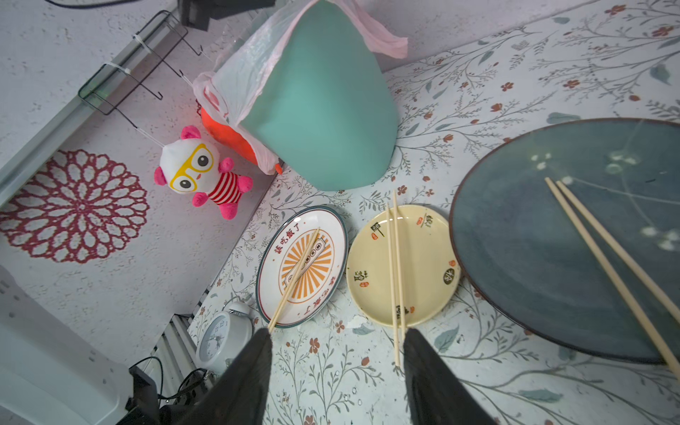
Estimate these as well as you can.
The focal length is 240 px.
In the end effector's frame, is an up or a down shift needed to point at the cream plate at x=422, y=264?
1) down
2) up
1

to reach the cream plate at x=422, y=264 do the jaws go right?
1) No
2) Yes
2

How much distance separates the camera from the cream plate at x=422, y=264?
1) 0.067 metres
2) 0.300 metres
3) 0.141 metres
2

